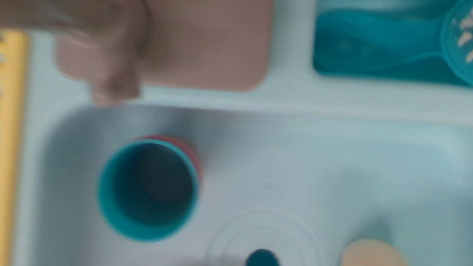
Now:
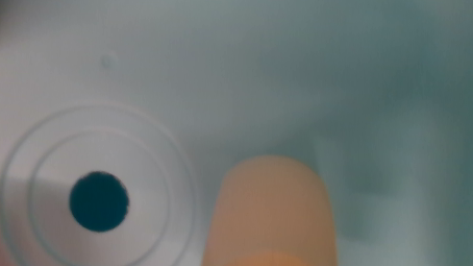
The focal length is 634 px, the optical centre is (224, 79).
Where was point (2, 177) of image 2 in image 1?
[207, 255]
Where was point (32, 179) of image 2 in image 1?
[223, 255]
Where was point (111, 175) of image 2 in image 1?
[269, 250]
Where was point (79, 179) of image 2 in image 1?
[250, 254]
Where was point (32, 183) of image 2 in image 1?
[224, 257]
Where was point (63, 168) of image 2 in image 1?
[241, 247]
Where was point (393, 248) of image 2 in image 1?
out of view
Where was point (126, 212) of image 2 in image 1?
out of view
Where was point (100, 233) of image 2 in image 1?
out of view
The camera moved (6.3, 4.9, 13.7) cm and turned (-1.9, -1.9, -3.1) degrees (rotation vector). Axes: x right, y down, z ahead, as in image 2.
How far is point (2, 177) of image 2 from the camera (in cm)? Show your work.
In image 1: (207, 255)
Lens distortion: small
With the camera's turn undone = (207, 255) rotated by (1.9, 1.9, 3.1) degrees = (219, 232)
Shift in x = 219 − 2 = 217 px
Pixels from centre = 219 − 224 = -5 px
Depth = (focal length × move right − pixels from centre × move ahead) / shift = (634 × 6.3 − (-5) × 13.7) / 217 = (3994.2 − (-68.5)) / 217 = 4062.7 / 217 = 18.7 cm
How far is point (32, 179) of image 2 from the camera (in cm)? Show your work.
In image 1: (223, 255)
Lens distortion: small
With the camera's turn undone = (223, 255) rotated by (1.9, 1.9, 3.1) degrees = (235, 233)
Shift in x = 235 − 32 = 203 px
Pixels from centre = 235 − 224 = 11 px
Depth = (focal length × move right − pixels from centre × move ahead) / shift = (634 × 6.3 − 11 × 13.7) / 203 = (3994.2 − 150.7) / 203 = 3843.5 / 203 = 18.9 cm
